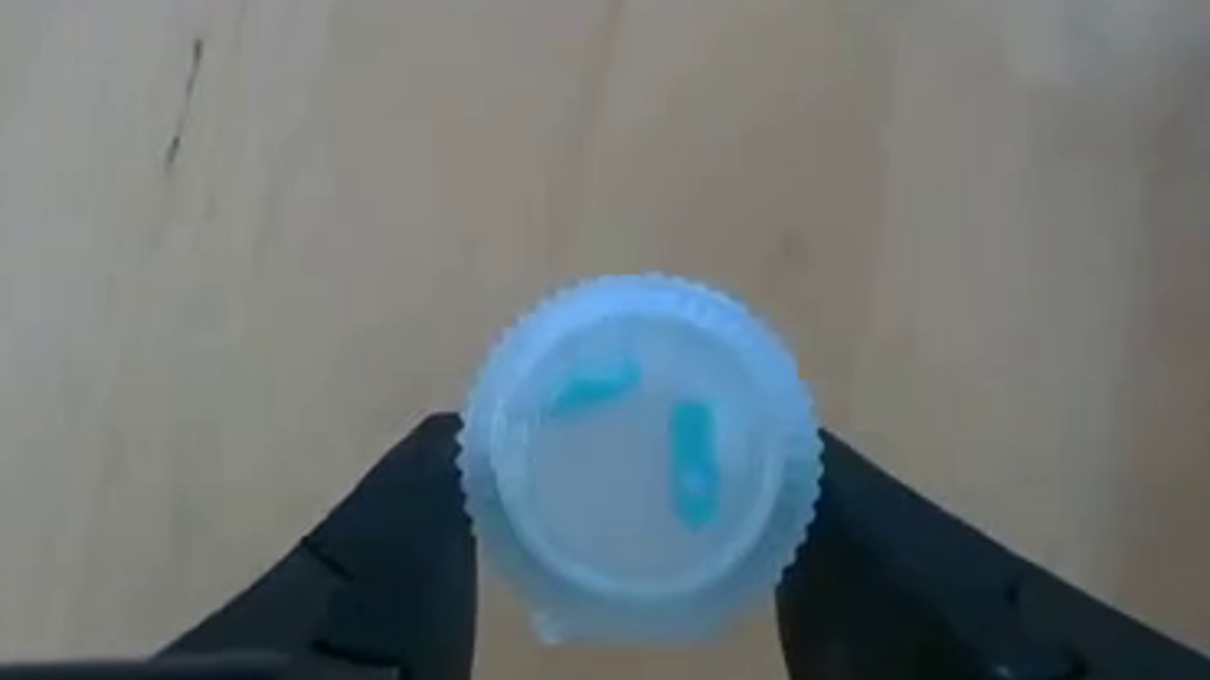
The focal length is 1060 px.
Question: Please work out how wide the small bottle is.
Answer: 32 millimetres

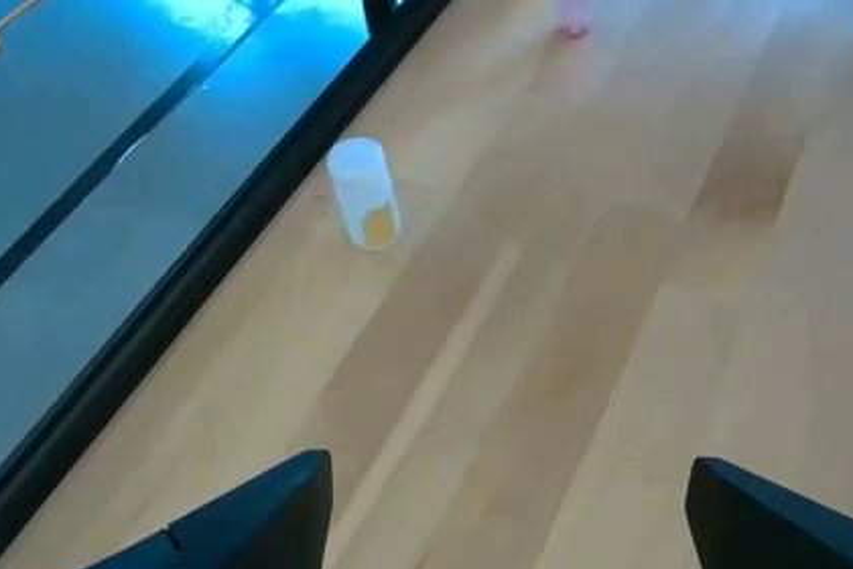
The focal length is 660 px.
Question: Please work out how wide the yellowish bottle is.
Answer: 35 millimetres

